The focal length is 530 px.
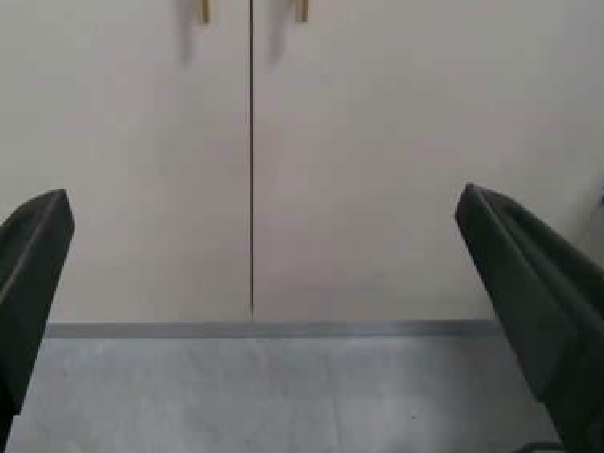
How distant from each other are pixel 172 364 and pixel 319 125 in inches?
20.13

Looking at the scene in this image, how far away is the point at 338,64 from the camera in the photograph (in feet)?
1.60

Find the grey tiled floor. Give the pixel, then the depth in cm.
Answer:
(247, 412), 80.7 cm

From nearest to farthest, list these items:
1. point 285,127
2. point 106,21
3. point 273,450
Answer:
point 106,21 < point 285,127 < point 273,450

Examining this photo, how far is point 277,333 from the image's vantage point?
889 millimetres

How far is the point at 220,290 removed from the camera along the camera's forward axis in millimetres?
724

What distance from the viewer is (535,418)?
0.84m

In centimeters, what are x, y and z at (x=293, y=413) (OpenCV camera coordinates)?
(-1.5, 29.1, 81.3)

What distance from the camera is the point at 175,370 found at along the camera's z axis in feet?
2.76

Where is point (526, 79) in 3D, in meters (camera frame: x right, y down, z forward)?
(0.210, -0.140, 0.525)

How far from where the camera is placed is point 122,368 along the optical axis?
0.83m

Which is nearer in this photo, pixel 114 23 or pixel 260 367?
pixel 114 23

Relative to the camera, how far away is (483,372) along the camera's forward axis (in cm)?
88.7

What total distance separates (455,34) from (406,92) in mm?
66

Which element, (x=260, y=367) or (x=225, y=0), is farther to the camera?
(x=260, y=367)

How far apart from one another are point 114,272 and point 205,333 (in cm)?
24.8

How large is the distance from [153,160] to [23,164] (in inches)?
5.60

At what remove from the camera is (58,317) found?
731mm
